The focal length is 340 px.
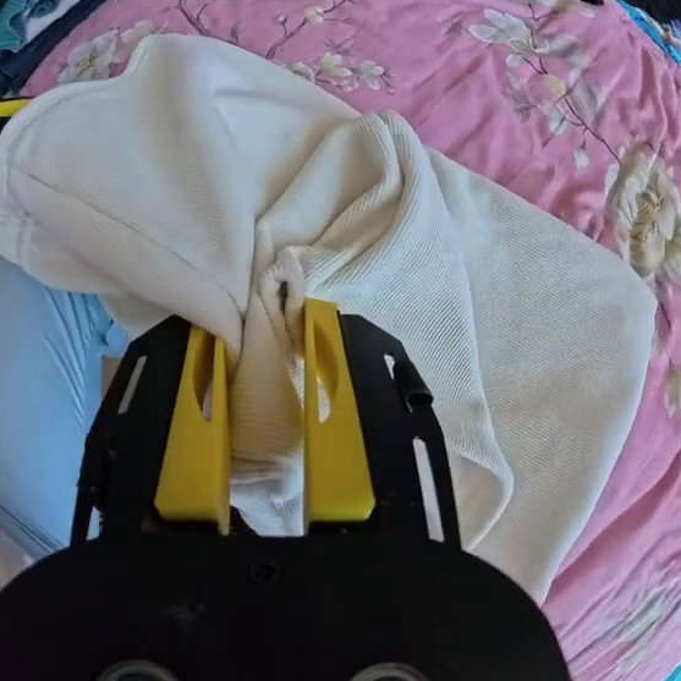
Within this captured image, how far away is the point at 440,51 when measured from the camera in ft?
0.844

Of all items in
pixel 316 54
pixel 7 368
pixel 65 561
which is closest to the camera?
pixel 65 561

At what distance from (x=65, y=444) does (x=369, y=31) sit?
494mm

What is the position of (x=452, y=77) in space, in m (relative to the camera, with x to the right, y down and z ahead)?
(0.118, -0.236, 0.256)

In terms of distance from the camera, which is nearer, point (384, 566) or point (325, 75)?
point (384, 566)

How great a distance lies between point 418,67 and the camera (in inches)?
10.00

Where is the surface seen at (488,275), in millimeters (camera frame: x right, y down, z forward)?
(103, -42, 227)

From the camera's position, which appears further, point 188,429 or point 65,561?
point 188,429

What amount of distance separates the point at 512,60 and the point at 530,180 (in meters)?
0.150

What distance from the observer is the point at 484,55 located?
26.1 cm

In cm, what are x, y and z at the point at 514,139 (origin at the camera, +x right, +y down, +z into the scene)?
(16.4, -16.9, 25.8)

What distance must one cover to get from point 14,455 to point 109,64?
0.425 meters

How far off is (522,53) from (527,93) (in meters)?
0.065

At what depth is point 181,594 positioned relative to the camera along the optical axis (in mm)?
42

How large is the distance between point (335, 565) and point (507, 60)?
1.383 ft

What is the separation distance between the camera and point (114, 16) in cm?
25.0

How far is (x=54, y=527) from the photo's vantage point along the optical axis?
20.0 cm

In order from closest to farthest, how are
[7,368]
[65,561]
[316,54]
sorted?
[65,561] → [7,368] → [316,54]

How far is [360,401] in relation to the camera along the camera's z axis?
84 millimetres

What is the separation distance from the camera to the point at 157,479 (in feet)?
0.197

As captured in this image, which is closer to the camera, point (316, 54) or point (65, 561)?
point (65, 561)

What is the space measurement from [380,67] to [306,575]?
0.348 m

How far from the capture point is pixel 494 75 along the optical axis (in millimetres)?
261
